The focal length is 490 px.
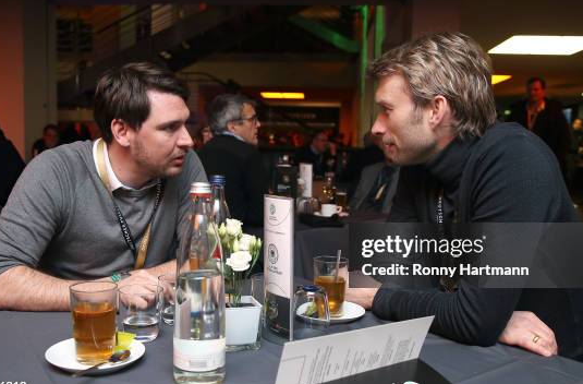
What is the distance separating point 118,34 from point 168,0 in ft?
15.0

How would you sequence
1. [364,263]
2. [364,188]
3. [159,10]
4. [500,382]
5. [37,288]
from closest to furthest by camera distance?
[500,382] → [37,288] → [364,263] → [364,188] → [159,10]

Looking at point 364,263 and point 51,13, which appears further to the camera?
point 51,13

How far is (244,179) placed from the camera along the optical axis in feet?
10.4

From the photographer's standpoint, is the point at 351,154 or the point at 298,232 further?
the point at 351,154

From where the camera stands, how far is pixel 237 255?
0.95 metres

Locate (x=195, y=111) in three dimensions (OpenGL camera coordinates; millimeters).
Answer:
(-2663, 2226, -13621)

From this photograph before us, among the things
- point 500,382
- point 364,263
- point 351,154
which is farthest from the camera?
point 351,154

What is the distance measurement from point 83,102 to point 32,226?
876cm

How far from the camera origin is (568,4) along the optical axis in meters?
6.15

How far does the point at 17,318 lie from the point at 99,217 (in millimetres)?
436

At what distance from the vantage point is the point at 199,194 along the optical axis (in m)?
0.91

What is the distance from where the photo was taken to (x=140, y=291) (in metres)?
1.05

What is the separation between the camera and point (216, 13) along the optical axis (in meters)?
9.42

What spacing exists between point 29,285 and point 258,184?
2.04 meters

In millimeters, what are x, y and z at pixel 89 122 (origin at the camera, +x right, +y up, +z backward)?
(-4617, 1586, -11225)

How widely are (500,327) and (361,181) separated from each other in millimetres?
3362

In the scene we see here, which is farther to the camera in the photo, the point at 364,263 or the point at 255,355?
the point at 364,263

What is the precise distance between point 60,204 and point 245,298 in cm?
70

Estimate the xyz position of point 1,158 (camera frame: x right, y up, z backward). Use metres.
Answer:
(-2.46, 0.28, -4.16)

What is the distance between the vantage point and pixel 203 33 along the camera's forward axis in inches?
374

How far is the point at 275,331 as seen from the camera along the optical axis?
1026 millimetres

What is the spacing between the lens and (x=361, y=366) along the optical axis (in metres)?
0.78
